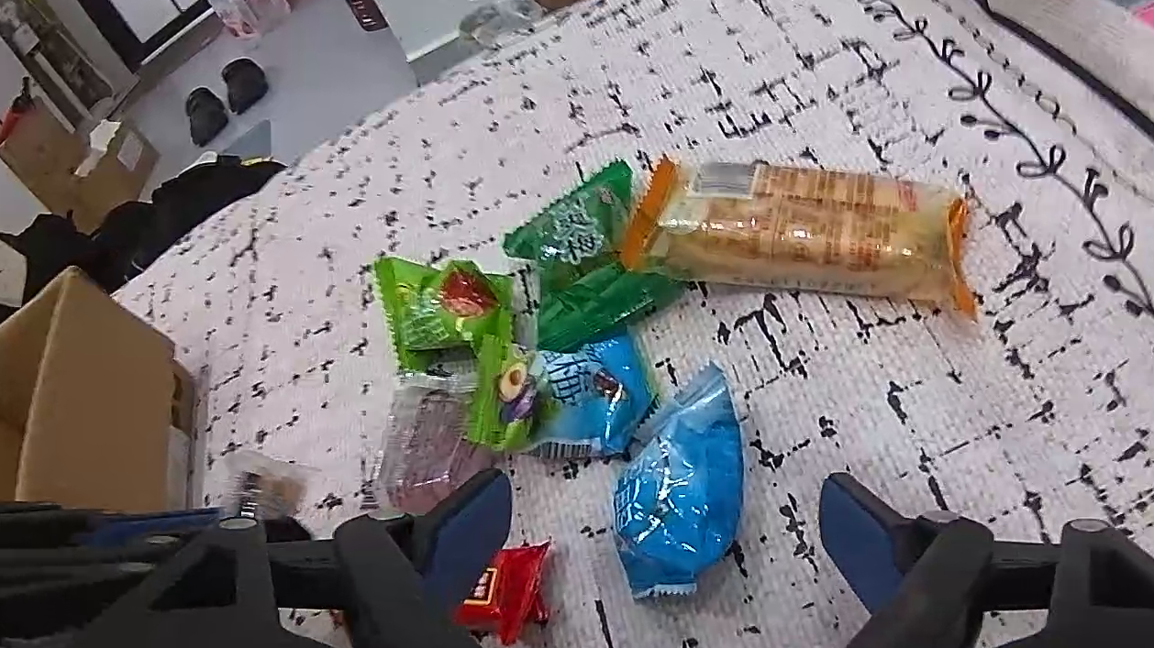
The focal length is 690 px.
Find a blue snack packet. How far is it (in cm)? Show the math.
Pixel: (678, 500)
Edge pixels: (617, 483), (743, 478)
Size in pixels = sqrt((743 - 617)^2 + (483 - 478)^2) = 126 px
Actual size: about 3.3 cm
Distance = focal length * actual size / size in pixels = 690 * 3.3 / 126 = 18.1 cm
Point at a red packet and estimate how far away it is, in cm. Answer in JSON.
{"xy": [504, 600], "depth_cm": 17.5}
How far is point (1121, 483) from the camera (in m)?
0.148
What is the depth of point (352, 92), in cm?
136.3
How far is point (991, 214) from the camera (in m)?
0.203
